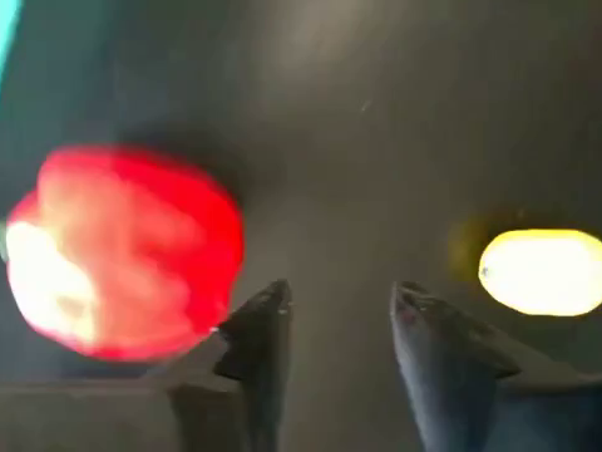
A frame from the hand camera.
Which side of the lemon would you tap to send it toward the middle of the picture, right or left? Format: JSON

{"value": "right"}

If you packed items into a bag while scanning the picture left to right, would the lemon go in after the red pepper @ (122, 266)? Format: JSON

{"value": "yes"}

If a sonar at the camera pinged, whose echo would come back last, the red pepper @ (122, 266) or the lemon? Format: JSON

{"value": "the lemon"}

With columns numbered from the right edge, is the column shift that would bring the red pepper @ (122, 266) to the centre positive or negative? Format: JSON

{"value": "negative"}

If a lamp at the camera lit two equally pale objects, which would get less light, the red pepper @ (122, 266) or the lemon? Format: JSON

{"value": "the lemon"}

